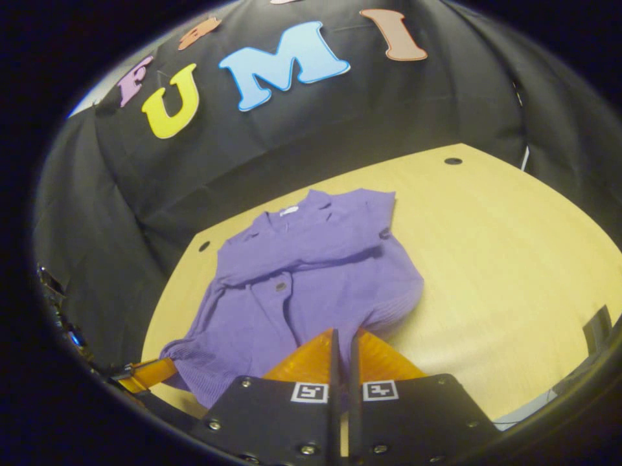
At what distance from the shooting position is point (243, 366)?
22.5 centimetres

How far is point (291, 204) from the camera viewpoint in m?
0.629

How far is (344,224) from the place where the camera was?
1.289 ft

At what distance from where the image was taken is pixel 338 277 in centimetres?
29.9

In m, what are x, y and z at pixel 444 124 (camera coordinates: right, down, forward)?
(0.423, -0.423, 0.501)

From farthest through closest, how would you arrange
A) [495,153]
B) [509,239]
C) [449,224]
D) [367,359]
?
[495,153] → [449,224] → [509,239] → [367,359]

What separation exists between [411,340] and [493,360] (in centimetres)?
10.7

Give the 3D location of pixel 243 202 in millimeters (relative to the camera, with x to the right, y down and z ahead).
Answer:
(-252, -129, 743)

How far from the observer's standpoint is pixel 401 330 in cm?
20.4

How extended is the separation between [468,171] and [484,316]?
433mm

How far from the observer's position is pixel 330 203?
49.6 cm

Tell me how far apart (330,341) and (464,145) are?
0.797 m

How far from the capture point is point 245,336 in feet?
0.885

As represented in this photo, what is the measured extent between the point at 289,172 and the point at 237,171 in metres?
0.185

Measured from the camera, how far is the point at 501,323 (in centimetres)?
13.9

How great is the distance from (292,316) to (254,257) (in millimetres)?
172

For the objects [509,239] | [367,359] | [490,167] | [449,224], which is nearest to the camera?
[367,359]

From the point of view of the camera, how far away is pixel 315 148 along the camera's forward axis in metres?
0.600

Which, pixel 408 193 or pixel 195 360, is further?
pixel 408 193

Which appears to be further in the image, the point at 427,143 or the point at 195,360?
the point at 427,143

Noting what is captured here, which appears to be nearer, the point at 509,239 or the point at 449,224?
the point at 509,239

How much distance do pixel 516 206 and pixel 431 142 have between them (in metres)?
0.421

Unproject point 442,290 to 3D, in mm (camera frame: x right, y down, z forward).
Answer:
(167, 84, 219)
